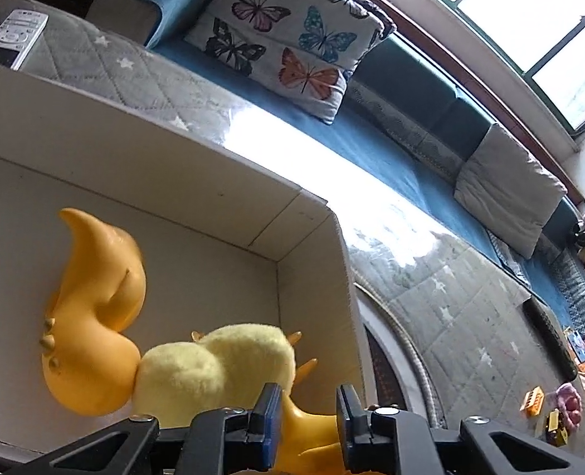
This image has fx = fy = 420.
Give a pixel on the grey quilted star-patterned mat, and its distance along the optical axis in inches. Answer: (453,303), 18.1 inches
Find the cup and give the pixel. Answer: No cup visible.
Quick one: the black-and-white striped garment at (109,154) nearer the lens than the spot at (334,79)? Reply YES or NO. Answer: No black-and-white striped garment visible.
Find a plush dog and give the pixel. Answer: No plush dog in view.
